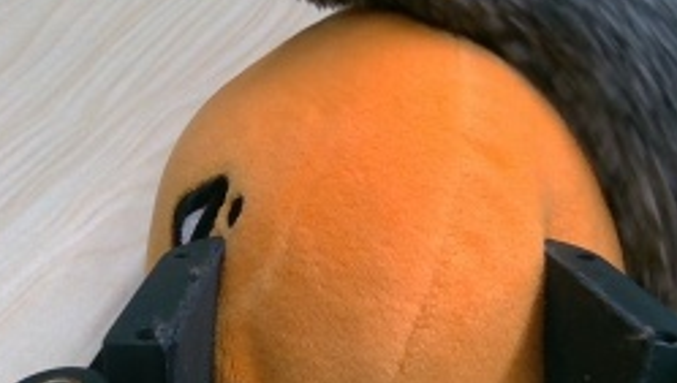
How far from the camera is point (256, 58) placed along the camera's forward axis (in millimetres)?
326

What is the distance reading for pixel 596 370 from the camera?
75 mm

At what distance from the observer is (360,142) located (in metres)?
0.094

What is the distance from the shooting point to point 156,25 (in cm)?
33.0

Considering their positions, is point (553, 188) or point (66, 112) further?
point (66, 112)

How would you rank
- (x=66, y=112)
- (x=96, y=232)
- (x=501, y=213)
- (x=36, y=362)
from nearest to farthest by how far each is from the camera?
(x=501, y=213), (x=36, y=362), (x=96, y=232), (x=66, y=112)

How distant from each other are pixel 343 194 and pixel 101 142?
0.635 feet

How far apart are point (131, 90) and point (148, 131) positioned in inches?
1.27

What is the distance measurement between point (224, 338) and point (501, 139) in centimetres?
5.4

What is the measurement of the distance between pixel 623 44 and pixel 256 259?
0.084 metres

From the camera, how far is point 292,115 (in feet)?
0.321

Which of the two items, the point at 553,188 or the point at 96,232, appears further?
the point at 96,232

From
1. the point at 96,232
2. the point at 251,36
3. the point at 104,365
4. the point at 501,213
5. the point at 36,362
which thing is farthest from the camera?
the point at 251,36

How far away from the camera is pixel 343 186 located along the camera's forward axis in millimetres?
88

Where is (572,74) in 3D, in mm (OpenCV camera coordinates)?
(46, -23, 119)

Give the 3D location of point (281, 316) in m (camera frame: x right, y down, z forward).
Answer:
(-0.008, 0.018, 0.082)

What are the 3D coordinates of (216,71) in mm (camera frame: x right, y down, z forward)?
(-63, -61, 308)

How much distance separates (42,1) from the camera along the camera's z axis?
32.6cm

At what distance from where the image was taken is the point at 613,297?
75mm

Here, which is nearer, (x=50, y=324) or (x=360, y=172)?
(x=360, y=172)

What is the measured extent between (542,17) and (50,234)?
0.176m

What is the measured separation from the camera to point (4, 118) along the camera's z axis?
0.250 meters

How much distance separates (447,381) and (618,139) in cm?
6.3
